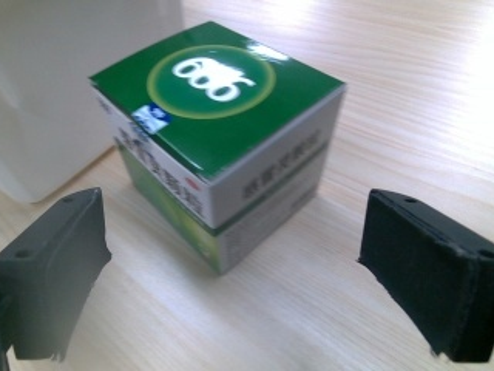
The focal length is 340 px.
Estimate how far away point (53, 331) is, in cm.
6.8
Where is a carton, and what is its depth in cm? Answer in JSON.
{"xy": [221, 135], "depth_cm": 12.2}
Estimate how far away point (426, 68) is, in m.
0.257
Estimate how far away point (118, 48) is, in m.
0.193
